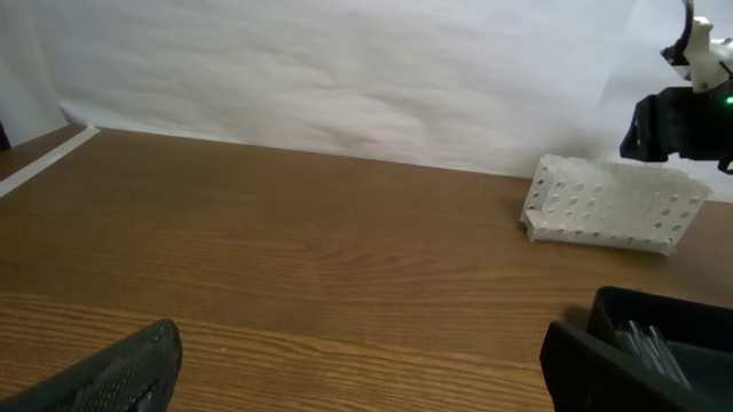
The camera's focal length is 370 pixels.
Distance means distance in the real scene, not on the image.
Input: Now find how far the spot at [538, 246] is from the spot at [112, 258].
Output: ~476 mm
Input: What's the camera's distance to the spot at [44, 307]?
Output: ~312 mm
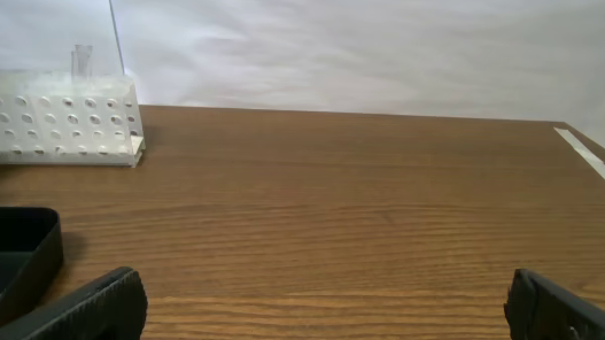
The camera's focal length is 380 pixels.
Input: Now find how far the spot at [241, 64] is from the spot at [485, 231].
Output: ~420 mm
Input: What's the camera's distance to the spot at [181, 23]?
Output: ~558 mm
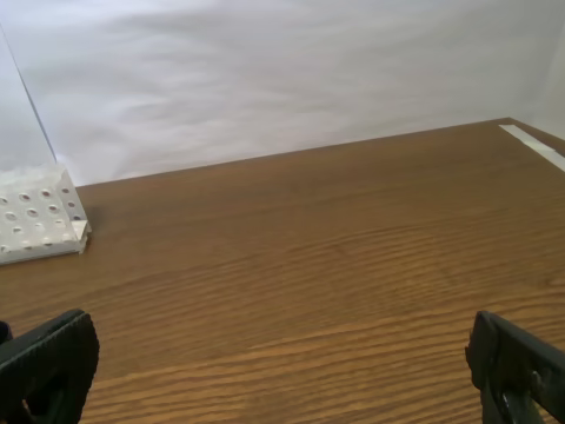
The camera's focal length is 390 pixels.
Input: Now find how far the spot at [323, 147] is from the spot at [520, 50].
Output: ~369 mm
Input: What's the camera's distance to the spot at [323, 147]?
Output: ~657 mm
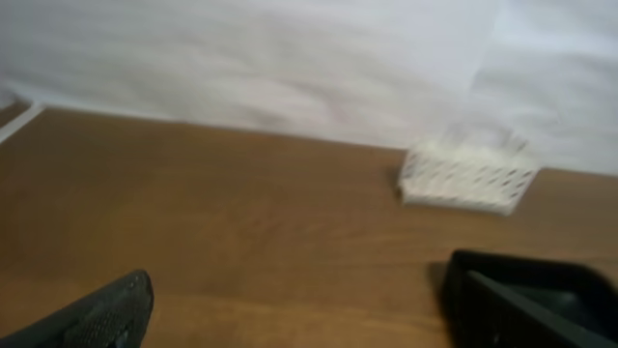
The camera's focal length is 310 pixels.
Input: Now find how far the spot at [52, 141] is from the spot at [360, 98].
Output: ~546 mm
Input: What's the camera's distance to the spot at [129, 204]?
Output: ~419 mm
